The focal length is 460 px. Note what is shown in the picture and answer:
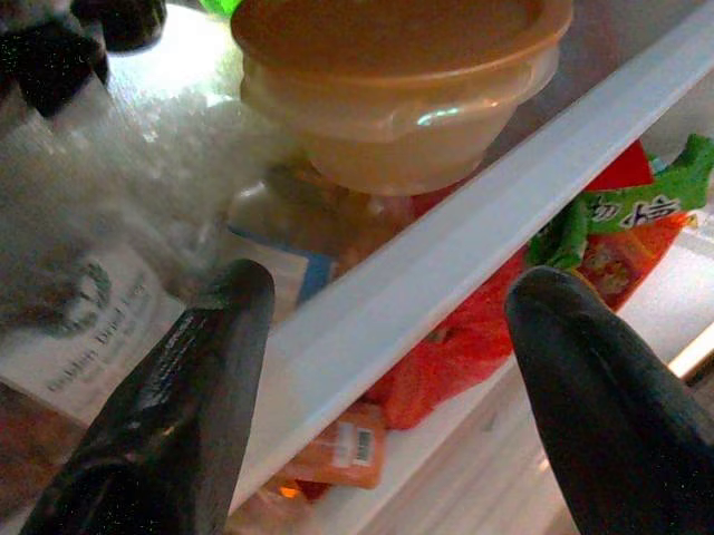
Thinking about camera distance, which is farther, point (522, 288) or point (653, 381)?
point (522, 288)

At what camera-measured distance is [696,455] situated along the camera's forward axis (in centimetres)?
5.5

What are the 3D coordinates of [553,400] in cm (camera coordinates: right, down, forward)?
(3.4, 2.4, 8.0)

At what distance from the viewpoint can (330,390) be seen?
0.385ft

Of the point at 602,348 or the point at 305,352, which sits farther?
the point at 305,352

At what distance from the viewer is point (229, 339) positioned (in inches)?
2.70

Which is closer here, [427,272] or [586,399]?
[586,399]

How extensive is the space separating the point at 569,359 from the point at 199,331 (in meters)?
0.059

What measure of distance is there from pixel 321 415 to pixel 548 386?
56 millimetres

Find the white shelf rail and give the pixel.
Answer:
(469, 234)

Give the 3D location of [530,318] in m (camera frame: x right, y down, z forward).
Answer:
(0.034, 0.010, 0.091)

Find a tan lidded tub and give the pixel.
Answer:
[396, 78]

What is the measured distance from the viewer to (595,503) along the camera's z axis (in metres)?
0.070

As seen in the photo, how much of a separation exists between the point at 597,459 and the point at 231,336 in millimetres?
58

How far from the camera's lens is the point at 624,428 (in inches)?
2.41

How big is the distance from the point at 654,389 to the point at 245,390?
0.061 metres

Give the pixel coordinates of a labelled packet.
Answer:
(78, 336)

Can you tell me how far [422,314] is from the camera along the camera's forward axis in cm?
13.1

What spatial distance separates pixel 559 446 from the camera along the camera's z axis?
80 millimetres

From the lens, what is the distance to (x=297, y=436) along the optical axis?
0.111 m
